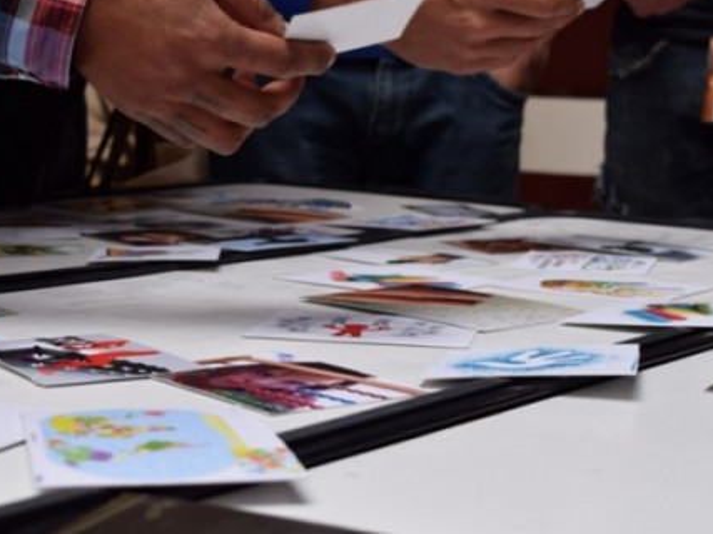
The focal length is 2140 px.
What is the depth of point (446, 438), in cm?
122.7
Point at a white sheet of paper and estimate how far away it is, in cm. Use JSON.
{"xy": [536, 362], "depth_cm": 134.6}
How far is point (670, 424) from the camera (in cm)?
125.8
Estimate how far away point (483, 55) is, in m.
1.975
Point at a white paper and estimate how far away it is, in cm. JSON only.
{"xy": [359, 20], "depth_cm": 152.1}
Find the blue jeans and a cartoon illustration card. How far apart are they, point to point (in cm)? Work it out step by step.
Blue jeans: pixel (391, 134), depth ≈ 238.7 cm
Cartoon illustration card: pixel (154, 448), depth ≈ 116.9 cm
Gap across the image ≈ 29.4 cm
Depth gap = 238.7 − 116.9 = 121.8 cm
Distance = √(gap across the image² + depth gap²) = √(29.4² + 121.8²) = 125.3 cm
